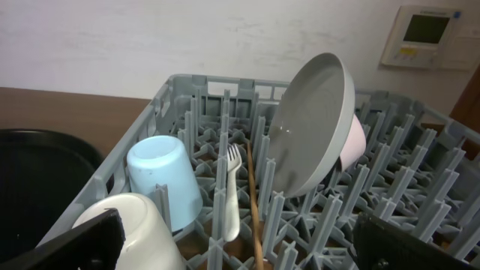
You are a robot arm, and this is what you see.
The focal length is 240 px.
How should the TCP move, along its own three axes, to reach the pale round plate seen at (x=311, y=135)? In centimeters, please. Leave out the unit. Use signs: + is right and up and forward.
(9.2, -5.9, 21.0)

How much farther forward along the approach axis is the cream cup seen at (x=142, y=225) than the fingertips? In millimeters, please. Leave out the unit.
49

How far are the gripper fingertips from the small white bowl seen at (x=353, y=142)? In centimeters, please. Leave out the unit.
28.4

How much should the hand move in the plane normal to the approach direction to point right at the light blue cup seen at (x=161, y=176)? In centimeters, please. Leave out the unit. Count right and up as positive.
(-7.3, -6.2)

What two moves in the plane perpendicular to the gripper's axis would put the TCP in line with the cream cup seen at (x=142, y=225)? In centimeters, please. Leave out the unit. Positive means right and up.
(-6.3, -5.1)

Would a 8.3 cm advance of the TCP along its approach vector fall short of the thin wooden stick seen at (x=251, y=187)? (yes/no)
Yes.

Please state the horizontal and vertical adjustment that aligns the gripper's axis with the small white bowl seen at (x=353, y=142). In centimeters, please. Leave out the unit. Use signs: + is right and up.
(15.6, -7.6)

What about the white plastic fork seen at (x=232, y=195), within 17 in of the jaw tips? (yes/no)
Yes.

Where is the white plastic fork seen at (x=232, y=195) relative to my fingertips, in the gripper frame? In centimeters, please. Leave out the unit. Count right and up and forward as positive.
(-0.7, -12.7, 17.7)

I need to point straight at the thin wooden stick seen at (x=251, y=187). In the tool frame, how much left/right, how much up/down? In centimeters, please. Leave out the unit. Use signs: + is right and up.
(1.8, -13.7)

